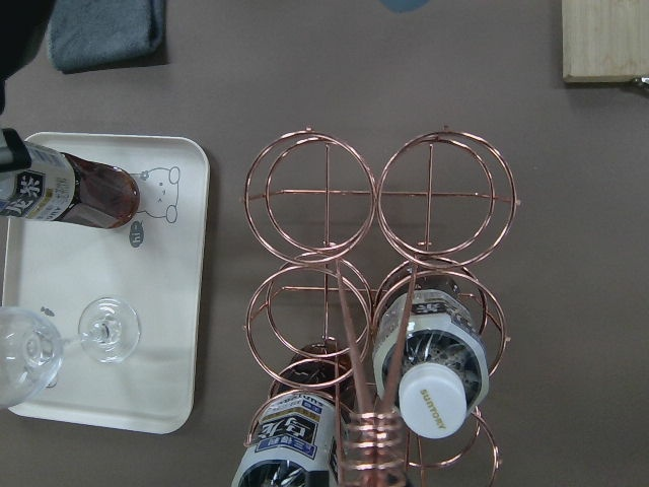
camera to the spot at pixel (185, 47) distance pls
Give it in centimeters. 50.0 centimeters.
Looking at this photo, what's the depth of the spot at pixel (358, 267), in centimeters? 47.1 centimeters or so.
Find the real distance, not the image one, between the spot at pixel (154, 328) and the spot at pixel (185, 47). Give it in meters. roughly 0.299 meters
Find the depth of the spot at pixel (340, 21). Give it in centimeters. I'd say 47.9 centimeters.
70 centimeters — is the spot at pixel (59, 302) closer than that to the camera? yes
